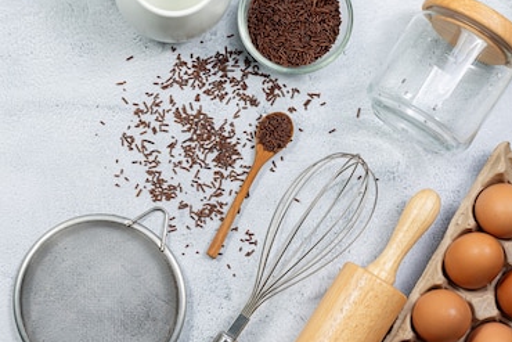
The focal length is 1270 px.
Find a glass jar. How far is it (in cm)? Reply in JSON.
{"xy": [447, 71], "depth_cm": 91.9}
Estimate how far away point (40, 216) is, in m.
0.945
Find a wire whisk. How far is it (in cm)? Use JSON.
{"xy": [287, 261], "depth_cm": 93.7}
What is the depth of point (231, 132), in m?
0.938
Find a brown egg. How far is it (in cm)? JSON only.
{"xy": [473, 259], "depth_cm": 86.8}
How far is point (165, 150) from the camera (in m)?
0.941
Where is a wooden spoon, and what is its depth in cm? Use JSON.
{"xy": [263, 153], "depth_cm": 92.5}
